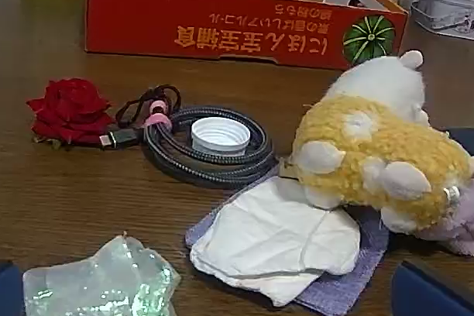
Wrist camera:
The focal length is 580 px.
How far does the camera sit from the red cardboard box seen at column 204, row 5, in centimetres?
53.9 centimetres
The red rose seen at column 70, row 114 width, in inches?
1.9 inches
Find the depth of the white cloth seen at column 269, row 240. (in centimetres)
29.8 centimetres
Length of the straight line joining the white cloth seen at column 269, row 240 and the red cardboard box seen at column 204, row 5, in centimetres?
29.8 centimetres
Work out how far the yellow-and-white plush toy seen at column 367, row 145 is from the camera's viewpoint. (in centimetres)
30.0 centimetres
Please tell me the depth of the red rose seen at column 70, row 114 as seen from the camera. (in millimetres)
381 millimetres
